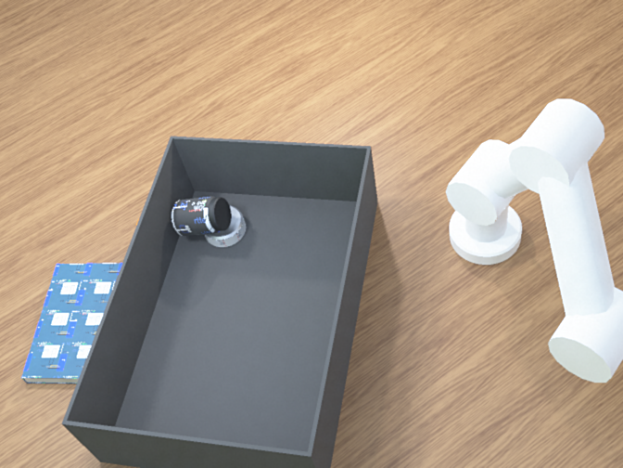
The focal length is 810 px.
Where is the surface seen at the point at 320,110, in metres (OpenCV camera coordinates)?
(0.020, -0.278, 1.821)

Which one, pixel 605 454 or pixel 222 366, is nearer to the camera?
pixel 605 454

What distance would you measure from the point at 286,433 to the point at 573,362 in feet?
1.609

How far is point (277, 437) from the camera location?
1383mm

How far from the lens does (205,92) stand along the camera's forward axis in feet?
6.256

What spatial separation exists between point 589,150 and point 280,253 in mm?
640

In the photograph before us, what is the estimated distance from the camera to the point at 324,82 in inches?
73.65

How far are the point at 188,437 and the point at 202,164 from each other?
0.616m

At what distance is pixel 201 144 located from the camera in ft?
5.230

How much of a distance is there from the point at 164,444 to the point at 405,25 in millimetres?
1164

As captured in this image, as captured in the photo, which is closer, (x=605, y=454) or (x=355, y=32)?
(x=605, y=454)

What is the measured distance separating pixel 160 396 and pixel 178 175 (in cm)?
44.4

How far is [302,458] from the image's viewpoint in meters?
1.194

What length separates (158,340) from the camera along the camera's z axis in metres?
1.529

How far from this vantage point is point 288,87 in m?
1.877

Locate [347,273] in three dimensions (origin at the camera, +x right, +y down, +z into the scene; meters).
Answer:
(0.060, 0.066, 1.363)

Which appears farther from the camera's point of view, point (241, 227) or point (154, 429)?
point (241, 227)

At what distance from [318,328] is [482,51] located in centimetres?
79.2

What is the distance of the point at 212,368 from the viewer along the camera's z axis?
1478 mm

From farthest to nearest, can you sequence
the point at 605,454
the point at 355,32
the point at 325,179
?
the point at 355,32, the point at 325,179, the point at 605,454

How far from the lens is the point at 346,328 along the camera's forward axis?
139.2 cm

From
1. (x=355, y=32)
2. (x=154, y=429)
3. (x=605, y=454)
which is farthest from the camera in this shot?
(x=355, y=32)

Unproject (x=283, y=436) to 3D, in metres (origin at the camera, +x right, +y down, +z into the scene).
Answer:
(-0.048, 0.345, 1.382)
